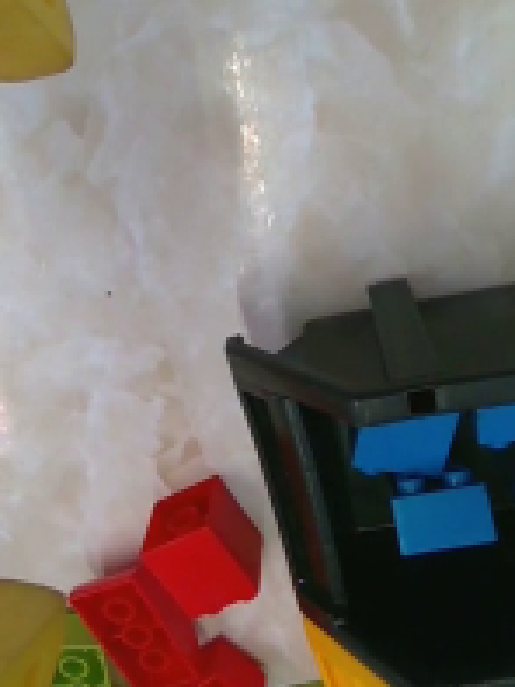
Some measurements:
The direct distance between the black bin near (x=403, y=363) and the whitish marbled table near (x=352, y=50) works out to 10 centimetres.
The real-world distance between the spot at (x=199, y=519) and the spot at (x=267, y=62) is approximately 17 centimetres.
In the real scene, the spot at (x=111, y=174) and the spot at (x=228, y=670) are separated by 23 centimetres, point to point.
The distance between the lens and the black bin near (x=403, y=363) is 18 centimetres.
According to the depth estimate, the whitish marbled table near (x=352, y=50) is 20 centimetres from the camera.
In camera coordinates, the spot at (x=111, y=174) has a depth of 23 centimetres.
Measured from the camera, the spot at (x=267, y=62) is 21 centimetres away.
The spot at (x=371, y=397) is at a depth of 17 centimetres.
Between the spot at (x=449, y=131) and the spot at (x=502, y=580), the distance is 16 centimetres.
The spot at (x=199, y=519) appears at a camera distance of 26 centimetres.
